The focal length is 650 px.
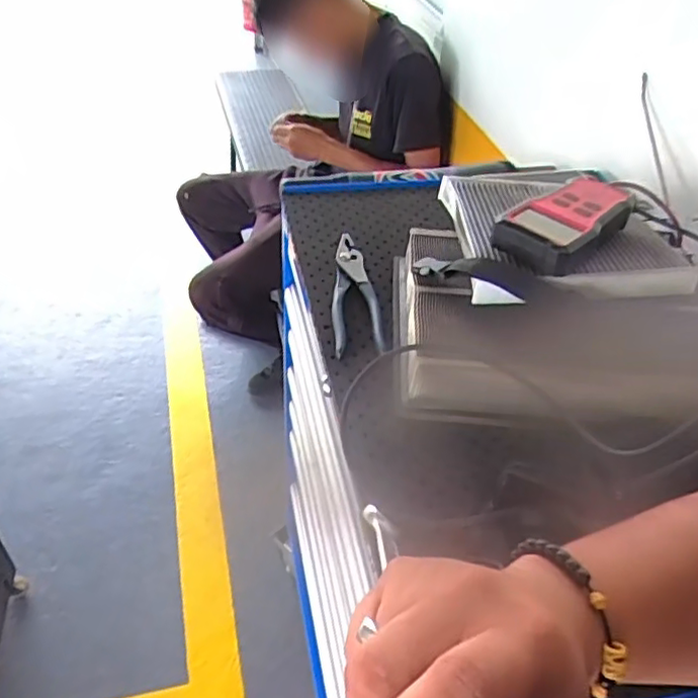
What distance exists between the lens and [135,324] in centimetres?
204.7

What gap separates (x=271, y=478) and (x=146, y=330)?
711 mm

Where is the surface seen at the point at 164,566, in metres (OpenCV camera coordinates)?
(-0.418, 0.493, 1.470)

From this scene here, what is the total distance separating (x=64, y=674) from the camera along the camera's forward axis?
4.185 feet

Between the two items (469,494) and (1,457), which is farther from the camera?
(1,457)

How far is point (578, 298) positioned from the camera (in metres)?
0.596

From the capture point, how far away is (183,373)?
188.6 centimetres

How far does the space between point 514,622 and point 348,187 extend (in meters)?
0.705

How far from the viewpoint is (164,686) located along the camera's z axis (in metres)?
1.285

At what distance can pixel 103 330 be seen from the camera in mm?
2024

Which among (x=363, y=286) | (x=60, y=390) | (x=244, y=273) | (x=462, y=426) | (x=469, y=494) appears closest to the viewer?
(x=469, y=494)

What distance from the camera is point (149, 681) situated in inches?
50.75

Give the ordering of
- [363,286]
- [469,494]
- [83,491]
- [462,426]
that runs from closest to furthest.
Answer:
[469,494] → [462,426] → [363,286] → [83,491]

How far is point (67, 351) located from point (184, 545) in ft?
2.786

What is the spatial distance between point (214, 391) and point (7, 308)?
827 mm

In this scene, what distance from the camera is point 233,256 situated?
4.875 feet

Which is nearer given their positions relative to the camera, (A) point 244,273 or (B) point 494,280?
(B) point 494,280

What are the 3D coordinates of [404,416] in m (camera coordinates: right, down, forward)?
(0.048, 0.059, 0.571)

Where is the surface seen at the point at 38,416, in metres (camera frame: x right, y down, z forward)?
(-0.860, 0.187, 1.802)

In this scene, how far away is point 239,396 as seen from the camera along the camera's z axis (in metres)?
1.811

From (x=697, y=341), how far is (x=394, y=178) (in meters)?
0.452

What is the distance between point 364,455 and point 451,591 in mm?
312

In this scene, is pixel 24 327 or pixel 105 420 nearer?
pixel 105 420
